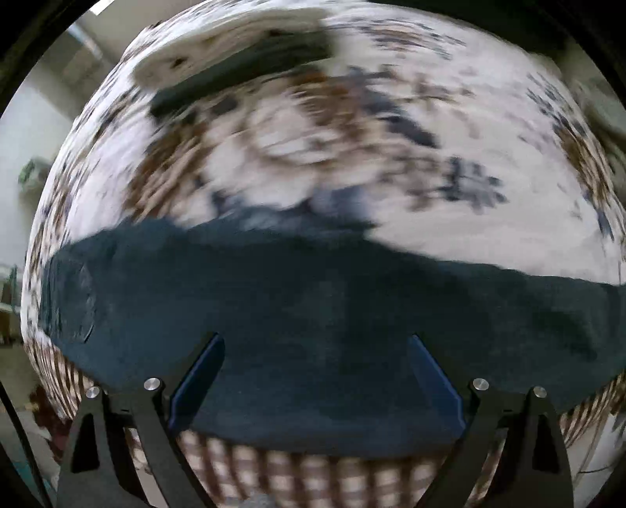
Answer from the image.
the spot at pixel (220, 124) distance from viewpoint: 24.8 cm
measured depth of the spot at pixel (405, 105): 21.3 cm
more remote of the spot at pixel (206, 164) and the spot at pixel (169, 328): the spot at pixel (206, 164)
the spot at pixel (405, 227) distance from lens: 18.4 cm
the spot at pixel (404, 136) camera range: 20.4 cm
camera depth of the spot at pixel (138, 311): 18.6 cm
